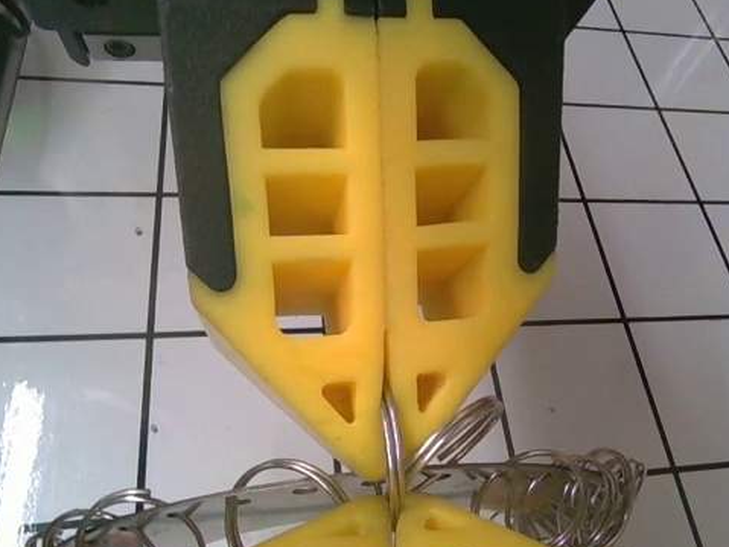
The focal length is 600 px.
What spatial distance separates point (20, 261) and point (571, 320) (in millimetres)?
339

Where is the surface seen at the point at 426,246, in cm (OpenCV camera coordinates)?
(0.8, -0.4, 8.1)

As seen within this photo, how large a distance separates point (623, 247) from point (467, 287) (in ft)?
1.248

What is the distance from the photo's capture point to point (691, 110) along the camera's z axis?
0.521 m

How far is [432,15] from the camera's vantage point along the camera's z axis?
79 millimetres

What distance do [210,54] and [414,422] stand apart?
2.13 inches

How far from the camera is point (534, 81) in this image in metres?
0.081

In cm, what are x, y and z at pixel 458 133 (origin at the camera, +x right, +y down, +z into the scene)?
(1.4, -2.0, 8.8)

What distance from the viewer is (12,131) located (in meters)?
0.400

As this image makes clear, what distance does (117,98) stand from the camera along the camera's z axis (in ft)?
1.404

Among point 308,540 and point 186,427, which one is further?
point 186,427

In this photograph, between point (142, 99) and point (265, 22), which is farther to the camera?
point (142, 99)

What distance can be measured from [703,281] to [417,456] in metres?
0.412

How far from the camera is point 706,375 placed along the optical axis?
1.253 ft

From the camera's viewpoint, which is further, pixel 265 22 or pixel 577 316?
pixel 577 316

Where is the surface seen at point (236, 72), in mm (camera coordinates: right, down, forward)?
(-15, -24, 74)

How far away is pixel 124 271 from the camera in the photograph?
0.358 m

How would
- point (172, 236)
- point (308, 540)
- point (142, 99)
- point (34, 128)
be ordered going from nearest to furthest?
point (308, 540) < point (172, 236) < point (34, 128) < point (142, 99)

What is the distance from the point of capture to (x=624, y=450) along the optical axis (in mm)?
346

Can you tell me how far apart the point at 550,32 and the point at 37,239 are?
355 millimetres

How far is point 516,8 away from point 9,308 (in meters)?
0.340

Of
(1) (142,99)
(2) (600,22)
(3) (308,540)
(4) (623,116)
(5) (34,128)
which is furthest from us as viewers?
(2) (600,22)

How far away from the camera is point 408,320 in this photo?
8.1cm
